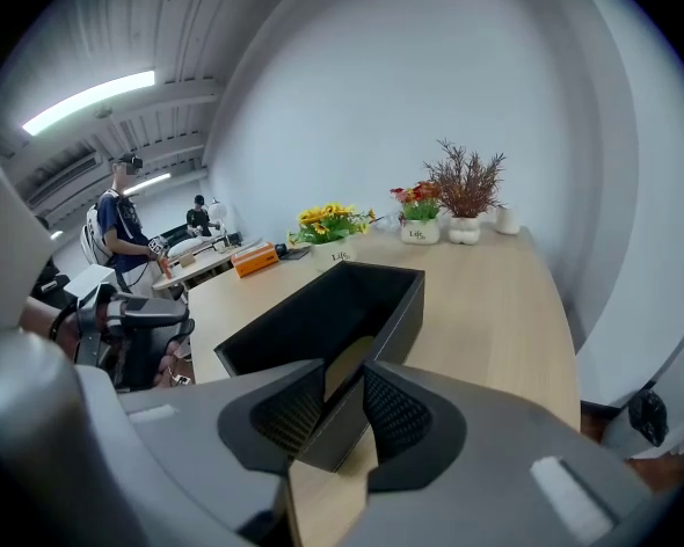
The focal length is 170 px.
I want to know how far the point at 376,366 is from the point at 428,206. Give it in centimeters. I'd say 51 cm.
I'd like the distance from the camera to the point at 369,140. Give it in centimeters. Depth: 83 cm.
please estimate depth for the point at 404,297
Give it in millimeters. 166 mm or so.
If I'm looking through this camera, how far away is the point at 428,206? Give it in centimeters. Approximately 47 cm.
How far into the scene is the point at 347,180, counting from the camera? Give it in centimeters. Estimated at 106 cm.
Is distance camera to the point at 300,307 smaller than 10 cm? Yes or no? no
